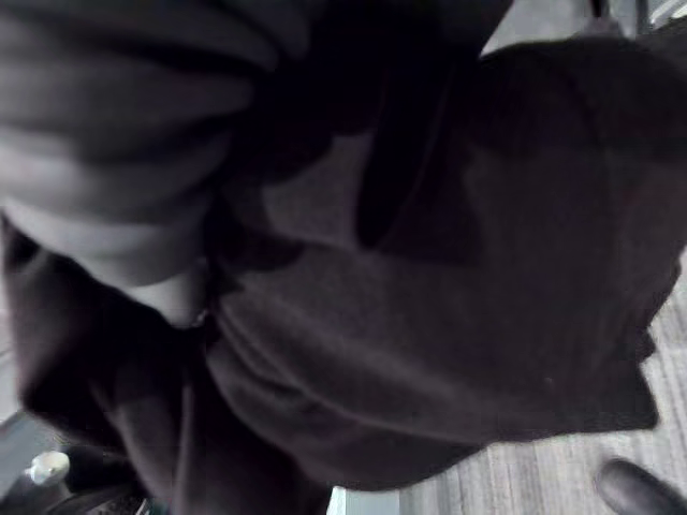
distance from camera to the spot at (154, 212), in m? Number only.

0.062

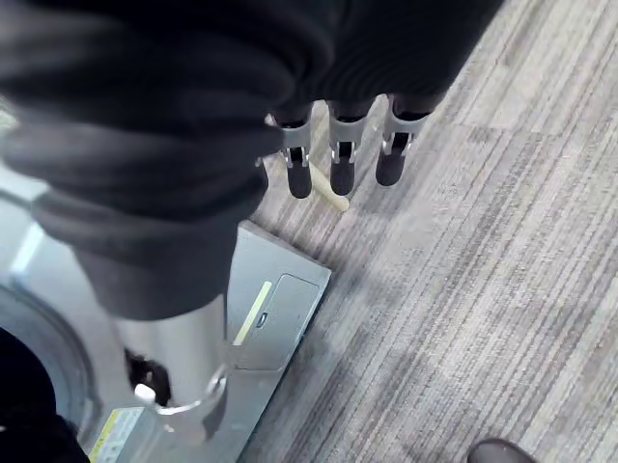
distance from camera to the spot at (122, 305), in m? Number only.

0.063

